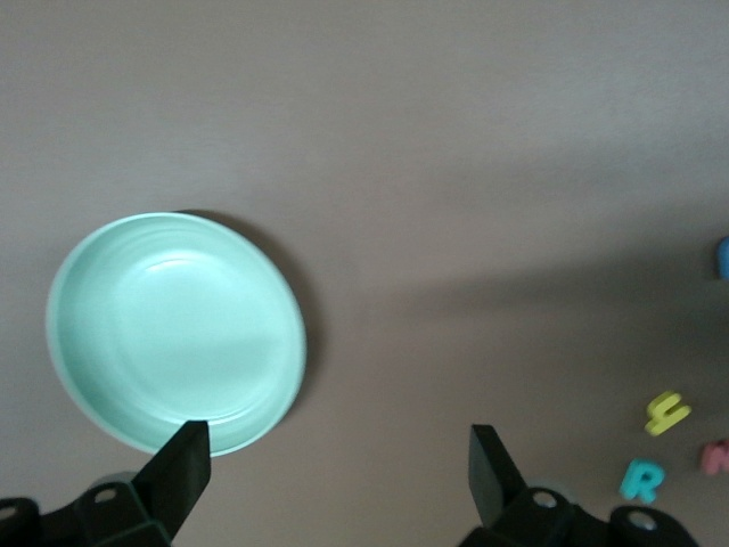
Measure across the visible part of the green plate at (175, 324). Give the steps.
Physical size ≈ 20.0 cm
Edge pixels: (47, 334), (303, 334)
Apparent size = 303 - 47 = 256 px
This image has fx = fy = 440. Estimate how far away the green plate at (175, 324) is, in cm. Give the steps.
Depth = focal length × physical size / apparent size = 440 × 20.0 / 256 = 34.4 cm
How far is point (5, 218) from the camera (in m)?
0.348
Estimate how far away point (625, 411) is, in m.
0.364
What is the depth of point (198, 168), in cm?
33.3
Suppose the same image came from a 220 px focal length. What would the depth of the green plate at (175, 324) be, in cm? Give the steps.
Depth = focal length × physical size / apparent size = 220 × 20.0 / 256 = 17.2 cm
